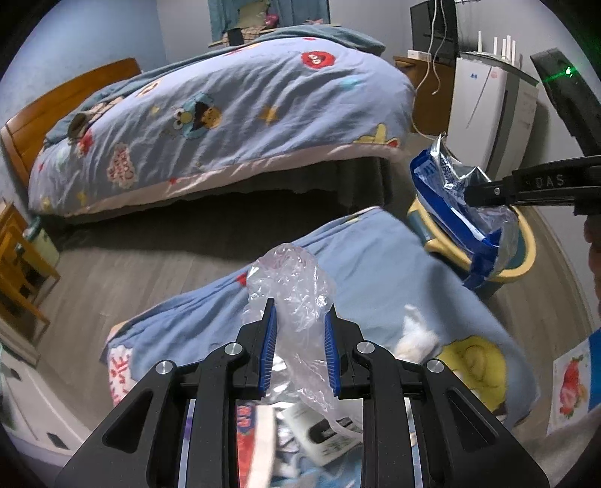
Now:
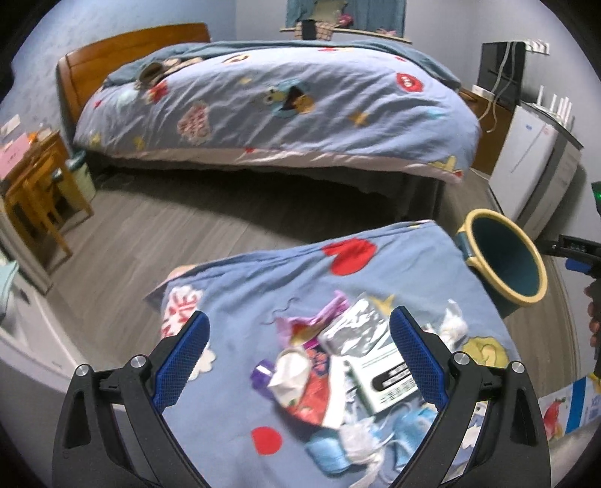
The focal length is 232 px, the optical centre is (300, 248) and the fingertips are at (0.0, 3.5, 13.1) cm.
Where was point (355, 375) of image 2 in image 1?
[289, 425]
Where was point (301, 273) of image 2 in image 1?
[218, 313]
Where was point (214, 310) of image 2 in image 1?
[143, 369]
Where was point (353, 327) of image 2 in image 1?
[278, 369]
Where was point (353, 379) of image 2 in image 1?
[289, 430]
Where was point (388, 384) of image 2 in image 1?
[330, 434]
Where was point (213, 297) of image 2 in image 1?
[140, 355]
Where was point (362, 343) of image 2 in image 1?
[293, 387]
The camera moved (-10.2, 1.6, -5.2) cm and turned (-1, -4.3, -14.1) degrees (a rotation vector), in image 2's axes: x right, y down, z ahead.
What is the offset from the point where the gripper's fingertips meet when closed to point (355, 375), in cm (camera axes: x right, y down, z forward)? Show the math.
Match in image 1: (289, 425)
Lens distortion: too large to triangulate
Depth by eye ≈ 22.8 cm
Right of the camera ≈ 6.2 cm
Down from the camera ≈ 14.4 cm
From the fingertips = (right, down, depth) - fingertips = (6.2, 14.4, 22.8) - (0.0, 3.5, 13.1) = (6.2, 10.9, 9.7) cm
If I closed now, would that point be between the fingertips? no
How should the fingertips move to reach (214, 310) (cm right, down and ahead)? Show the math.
Match in image 1: (143, 369)
Lens distortion: too large to triangulate
Depth by eye ≈ 29.1 cm
Right of the camera ≈ -11.7 cm
Down from the camera ≈ 8.5 cm
From the fingertips = (right, down, depth) - fingertips = (-11.7, 8.5, 29.1) - (0.0, 3.5, 13.1) = (-11.7, 5.0, 16.0) cm
If I closed now, would that point be between the fingertips? no
